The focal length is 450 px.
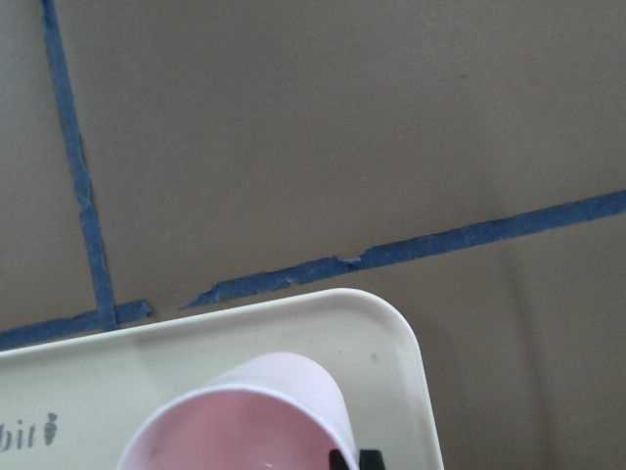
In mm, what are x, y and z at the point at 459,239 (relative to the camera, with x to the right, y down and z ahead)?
(68, 3, 214)

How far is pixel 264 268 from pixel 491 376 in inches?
4.67

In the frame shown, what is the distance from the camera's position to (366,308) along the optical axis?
0.692 feet

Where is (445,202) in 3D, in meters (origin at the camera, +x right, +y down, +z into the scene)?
(0.062, -0.015, 0.215)

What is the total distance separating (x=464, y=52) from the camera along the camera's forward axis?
0.709 feet

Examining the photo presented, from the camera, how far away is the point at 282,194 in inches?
8.91

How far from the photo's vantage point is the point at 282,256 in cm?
22.5

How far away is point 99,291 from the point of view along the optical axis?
0.781ft

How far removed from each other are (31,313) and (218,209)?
4.66 inches

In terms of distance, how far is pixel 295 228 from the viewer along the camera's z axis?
225 millimetres

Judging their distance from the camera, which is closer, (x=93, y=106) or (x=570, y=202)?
(x=570, y=202)

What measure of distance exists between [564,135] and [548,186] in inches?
0.98

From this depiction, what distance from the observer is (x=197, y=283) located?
0.757ft

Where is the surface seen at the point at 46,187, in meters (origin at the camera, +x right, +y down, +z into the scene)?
(-0.145, -0.025, 0.244)

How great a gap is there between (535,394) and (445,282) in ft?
0.211

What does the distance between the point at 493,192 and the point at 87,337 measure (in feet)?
0.705

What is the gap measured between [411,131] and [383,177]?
1.01 inches

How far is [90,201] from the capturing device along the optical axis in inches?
9.46

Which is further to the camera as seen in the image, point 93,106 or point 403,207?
point 93,106

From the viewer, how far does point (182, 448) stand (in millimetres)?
174

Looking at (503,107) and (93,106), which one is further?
(93,106)
